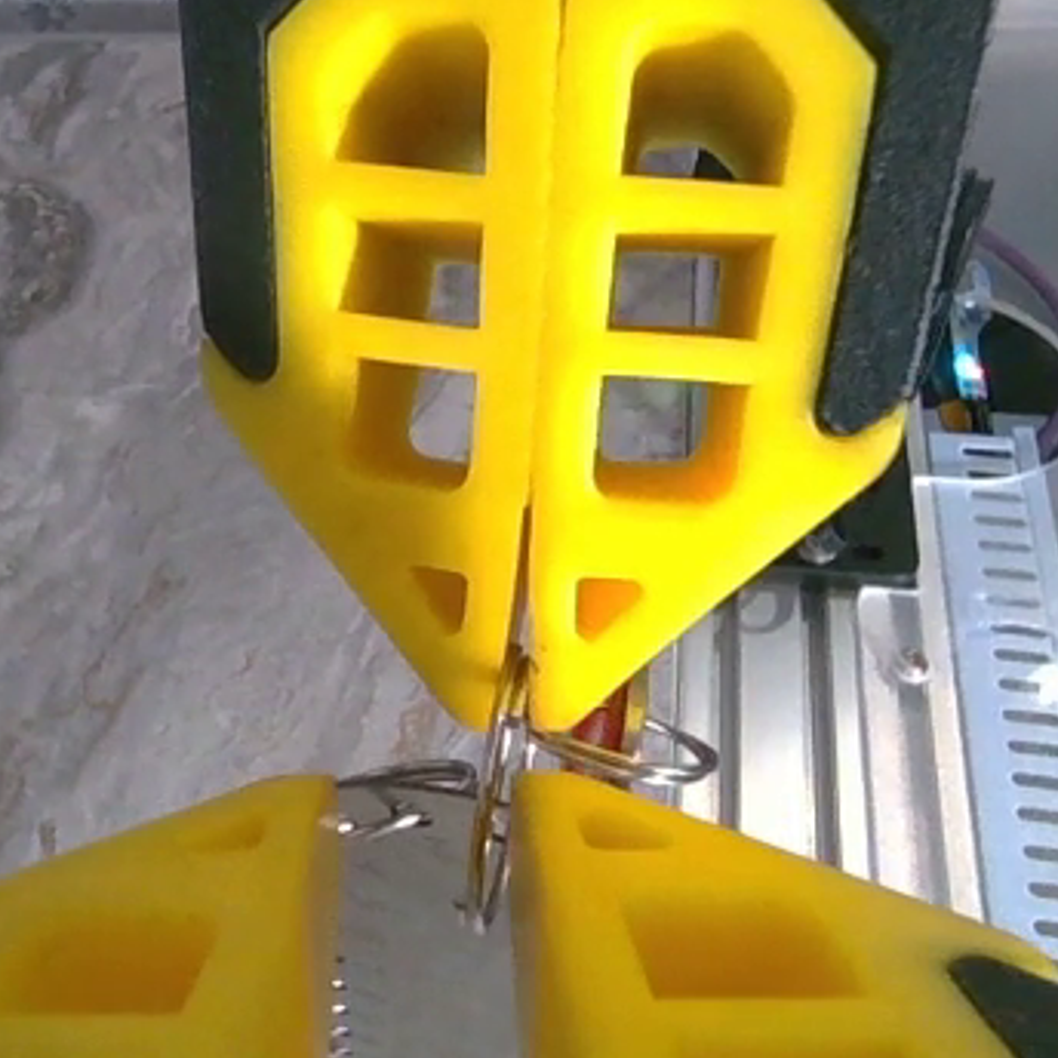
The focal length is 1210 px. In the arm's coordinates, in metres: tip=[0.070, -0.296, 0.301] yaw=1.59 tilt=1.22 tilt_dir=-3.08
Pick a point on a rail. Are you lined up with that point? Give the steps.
Rail: at (958, 635)
Going straight down, the gripper lands: below the image
Offset right in the image ≈ 0.152 m
Offset up in the image ≈ 0.184 m
Image right, in the arm's axes = (cos(yaw), sin(yaw)) = (cos(1.59), sin(1.59)) = (-0.019, 1.000)
Image up, in the arm's axes = (-sin(yaw), cos(yaw)) = (-1.000, -0.019)
Move = offset right * image right + offset up * image up = 0.152 * (-0.019, 1.000) + 0.184 * (-1.000, -0.019) = (-0.187, 0.149) m
New position = tip + move = (0.070, -0.296) + (-0.187, 0.149) = (-0.117, -0.147) m
Length of the move = sqrt((-0.187)^2 + 0.149^2) = 0.239 m
Lined up (within 0.02 m)? 0.239 >= 0.02, so no
